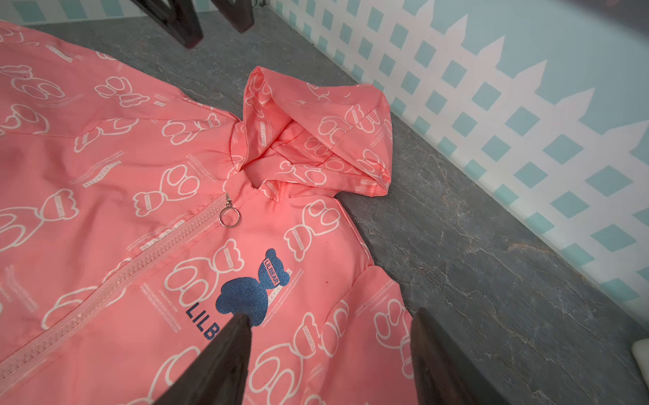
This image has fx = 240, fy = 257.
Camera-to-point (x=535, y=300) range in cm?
30 centimetres.
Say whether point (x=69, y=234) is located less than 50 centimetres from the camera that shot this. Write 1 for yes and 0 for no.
1
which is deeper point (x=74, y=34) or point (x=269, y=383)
Point (x=74, y=34).
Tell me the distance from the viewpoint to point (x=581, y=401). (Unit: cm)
25 centimetres.
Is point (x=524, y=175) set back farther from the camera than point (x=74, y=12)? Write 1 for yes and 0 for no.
0
